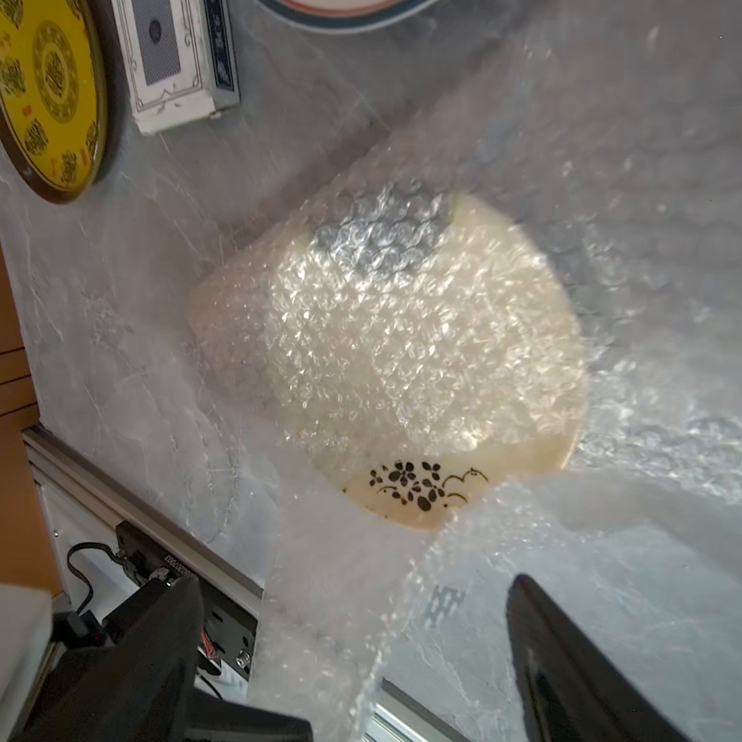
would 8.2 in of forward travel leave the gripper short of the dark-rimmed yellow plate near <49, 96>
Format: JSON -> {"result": true}
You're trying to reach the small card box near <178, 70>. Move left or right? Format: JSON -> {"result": "left"}
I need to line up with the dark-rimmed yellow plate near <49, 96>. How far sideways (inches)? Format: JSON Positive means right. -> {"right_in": -9}
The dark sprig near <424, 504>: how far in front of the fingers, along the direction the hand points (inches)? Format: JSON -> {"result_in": 4}
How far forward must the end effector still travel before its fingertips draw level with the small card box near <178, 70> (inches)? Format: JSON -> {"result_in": 7}
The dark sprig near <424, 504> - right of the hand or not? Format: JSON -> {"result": true}
